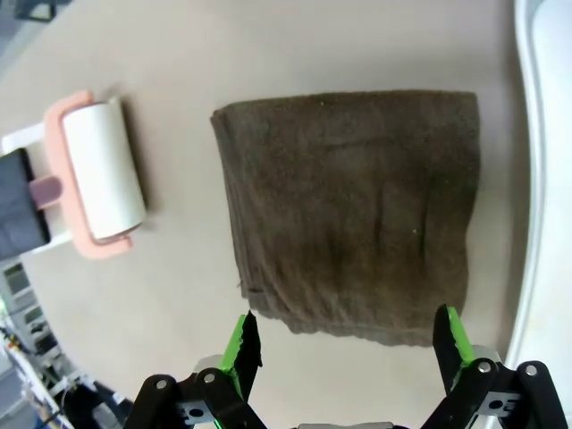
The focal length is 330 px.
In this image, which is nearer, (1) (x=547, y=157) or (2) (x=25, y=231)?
(1) (x=547, y=157)

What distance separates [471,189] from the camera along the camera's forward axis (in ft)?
0.52

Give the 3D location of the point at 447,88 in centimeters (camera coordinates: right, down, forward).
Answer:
(8.9, -7.2, 14.9)

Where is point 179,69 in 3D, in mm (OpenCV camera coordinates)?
(-75, -114, 213)

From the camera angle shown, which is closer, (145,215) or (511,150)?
(511,150)

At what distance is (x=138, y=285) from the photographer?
0.32m

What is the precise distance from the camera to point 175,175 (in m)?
0.25

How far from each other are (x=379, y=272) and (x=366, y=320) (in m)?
0.04

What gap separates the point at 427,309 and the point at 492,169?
0.09 metres

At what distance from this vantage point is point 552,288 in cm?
15.3

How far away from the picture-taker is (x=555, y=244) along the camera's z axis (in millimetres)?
145

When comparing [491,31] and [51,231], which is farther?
[51,231]

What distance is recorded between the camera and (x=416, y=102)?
0.505 ft

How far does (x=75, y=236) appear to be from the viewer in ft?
0.74

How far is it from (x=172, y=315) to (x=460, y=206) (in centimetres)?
27.9

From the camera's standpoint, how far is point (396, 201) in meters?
0.18

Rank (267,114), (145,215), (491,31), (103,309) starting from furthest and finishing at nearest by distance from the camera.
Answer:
(103,309), (145,215), (267,114), (491,31)

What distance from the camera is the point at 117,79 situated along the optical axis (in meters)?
0.24

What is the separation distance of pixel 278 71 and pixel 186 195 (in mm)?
120

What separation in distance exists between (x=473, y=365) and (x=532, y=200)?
102 mm

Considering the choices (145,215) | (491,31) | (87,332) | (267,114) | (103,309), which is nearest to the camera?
(491,31)

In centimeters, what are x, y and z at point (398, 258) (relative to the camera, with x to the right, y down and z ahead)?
(7.0, 2.0, 18.6)

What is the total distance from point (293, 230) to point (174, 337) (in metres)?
0.20
